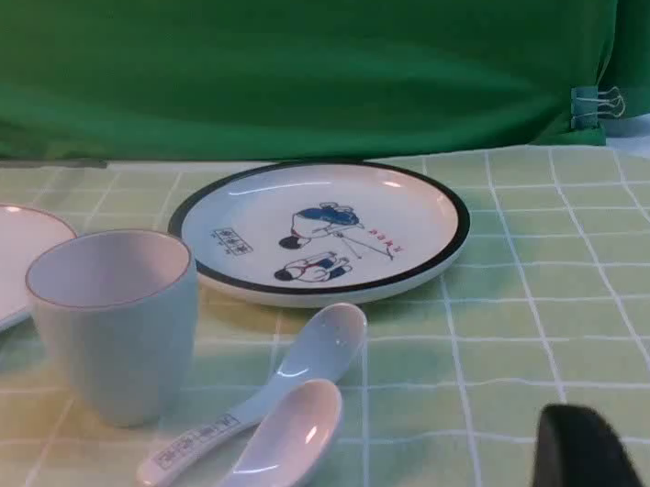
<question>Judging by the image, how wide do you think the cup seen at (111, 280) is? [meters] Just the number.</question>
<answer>0.065</answer>
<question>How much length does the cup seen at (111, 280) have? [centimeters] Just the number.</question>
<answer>9.2</answer>
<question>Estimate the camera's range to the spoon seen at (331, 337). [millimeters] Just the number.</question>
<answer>418</answer>
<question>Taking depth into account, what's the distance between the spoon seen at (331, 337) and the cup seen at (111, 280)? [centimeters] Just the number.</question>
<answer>11.1</answer>
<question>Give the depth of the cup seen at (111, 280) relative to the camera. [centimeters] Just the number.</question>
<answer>40.4</answer>
